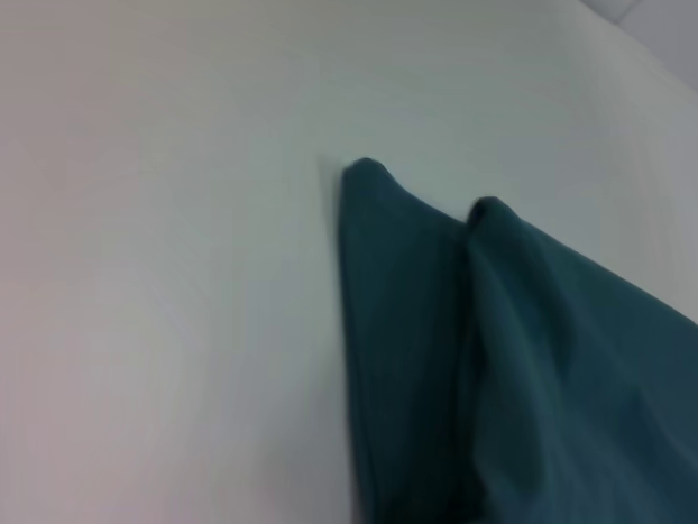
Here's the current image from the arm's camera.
The depth at point (x=309, y=44) is 390 mm.
The bench at (x=162, y=274) lies at roughly 225 mm from the camera.
Point (x=394, y=356) has a depth from the camera of 264 mm.
From the viewpoint of this photo, point (x=228, y=302) is 234 mm away.
Along the camera's viewing axis, point (x=342, y=297) is 272 mm out.
Of point (x=624, y=256) and point (x=219, y=466), the camera is farther from point (x=624, y=256).
Point (x=81, y=181) has a depth from the camera of 229 mm.
A string stretched from point (x=624, y=256) to the bench at (x=162, y=274) would measure 351 mm.
